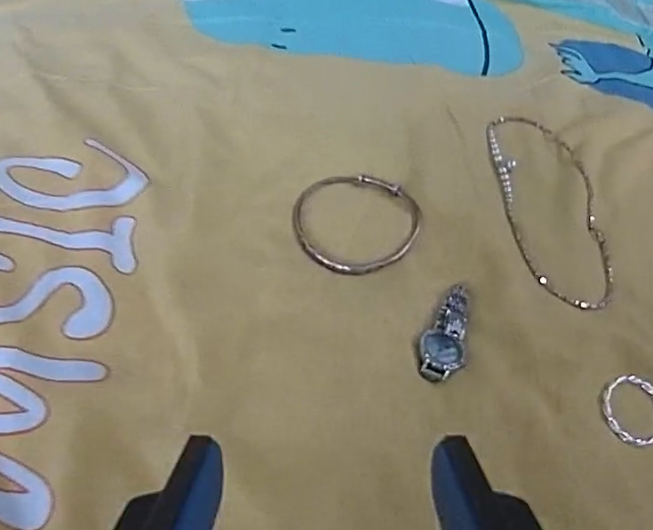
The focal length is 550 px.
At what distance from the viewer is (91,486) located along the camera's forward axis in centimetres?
18.8

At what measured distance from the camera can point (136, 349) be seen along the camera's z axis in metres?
0.23

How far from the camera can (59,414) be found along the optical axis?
0.21 meters

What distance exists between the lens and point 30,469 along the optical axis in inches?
7.32

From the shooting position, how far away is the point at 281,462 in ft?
0.68

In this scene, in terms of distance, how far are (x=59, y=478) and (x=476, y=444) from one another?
17.5 cm

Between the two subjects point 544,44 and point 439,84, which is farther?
point 544,44

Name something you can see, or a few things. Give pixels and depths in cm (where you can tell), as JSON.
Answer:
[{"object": "twisted silver ring bracelet", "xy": [633, 408]}, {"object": "gold chain necklace", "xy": [549, 209]}, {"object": "gold bangle", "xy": [354, 223]}, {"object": "small wristwatch", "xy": [443, 334], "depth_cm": 25.6}]

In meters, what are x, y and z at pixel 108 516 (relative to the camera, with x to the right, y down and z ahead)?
(-0.084, 0.095, 0.181)

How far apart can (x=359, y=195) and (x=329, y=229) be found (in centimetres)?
3.2

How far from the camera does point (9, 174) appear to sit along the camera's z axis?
303mm

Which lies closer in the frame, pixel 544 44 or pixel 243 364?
pixel 243 364

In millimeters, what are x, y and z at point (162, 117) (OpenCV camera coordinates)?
(-110, -101, 349)

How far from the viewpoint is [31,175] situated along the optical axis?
30.3 centimetres

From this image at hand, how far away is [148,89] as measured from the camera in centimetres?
37.1

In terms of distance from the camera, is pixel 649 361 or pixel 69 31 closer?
pixel 649 361

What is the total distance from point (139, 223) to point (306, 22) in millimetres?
269

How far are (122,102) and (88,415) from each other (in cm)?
23.7
